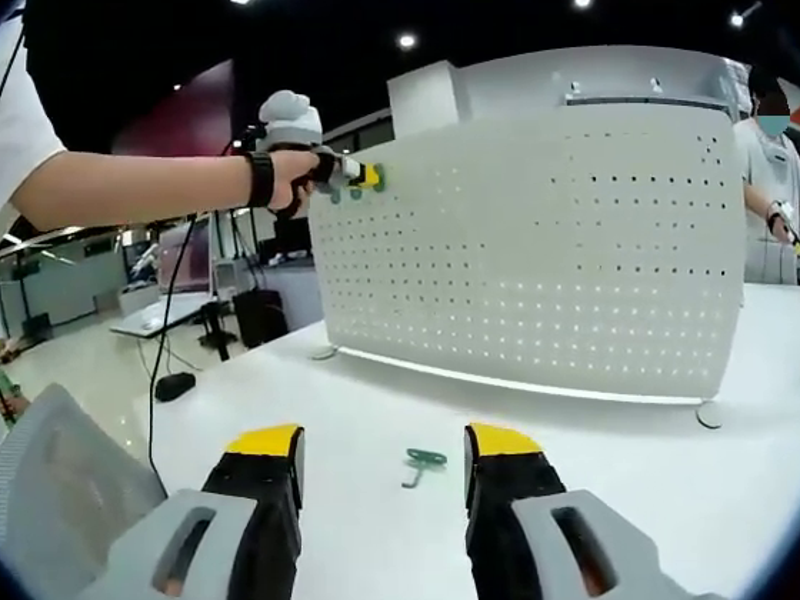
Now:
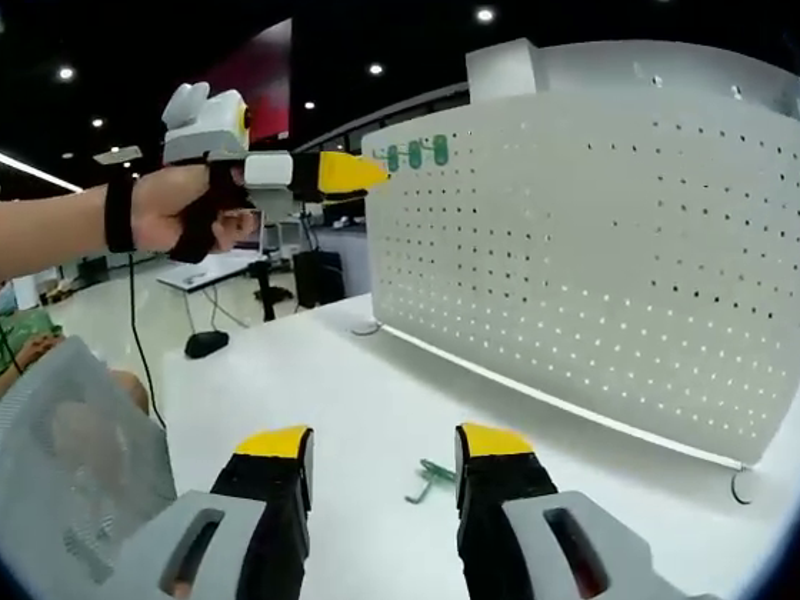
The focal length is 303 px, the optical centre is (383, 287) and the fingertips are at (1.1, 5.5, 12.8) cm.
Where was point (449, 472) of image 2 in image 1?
[436, 455]
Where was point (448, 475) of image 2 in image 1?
[435, 458]
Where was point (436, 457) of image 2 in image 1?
[418, 447]
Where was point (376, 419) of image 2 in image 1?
[354, 427]
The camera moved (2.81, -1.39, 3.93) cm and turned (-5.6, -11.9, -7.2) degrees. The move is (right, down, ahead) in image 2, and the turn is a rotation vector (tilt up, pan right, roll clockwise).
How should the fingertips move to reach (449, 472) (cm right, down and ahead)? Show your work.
In image 1: (436, 455)
Lens distortion: too large to triangulate
Depth ≈ 23.1 cm
Right of the camera ≈ 5.9 cm
Down from the camera ≈ 16.6 cm
From the fingertips = (right, down, depth) - fingertips = (5.9, 16.6, 23.1) - (1.1, 5.5, 12.8) = (4.8, 11.1, 10.3) cm
Would the fingertips close on that exact spot? no
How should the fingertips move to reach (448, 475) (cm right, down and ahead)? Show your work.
In image 1: (435, 458)
Lens distortion: too large to triangulate
Depth ≈ 23.3 cm
Right of the camera ≈ 5.9 cm
Down from the camera ≈ 17.1 cm
From the fingertips = (right, down, depth) - fingertips = (5.9, 17.1, 23.3) - (1.1, 5.5, 12.8) = (4.8, 11.6, 10.5) cm
Would the fingertips close on that exact spot? no
